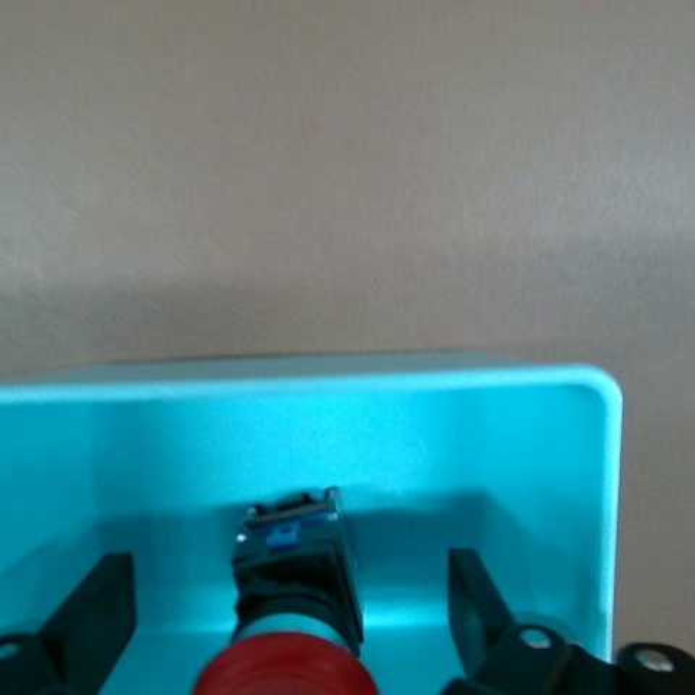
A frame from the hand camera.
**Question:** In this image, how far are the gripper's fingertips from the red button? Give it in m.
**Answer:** 0.054 m.

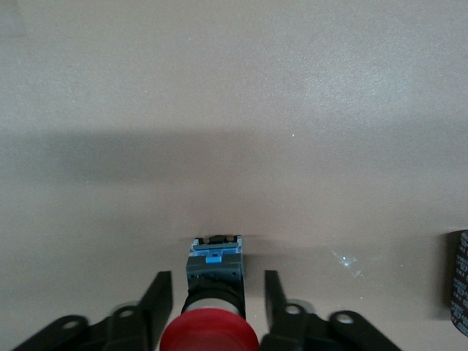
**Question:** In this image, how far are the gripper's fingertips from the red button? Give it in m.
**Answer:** 0.058 m.

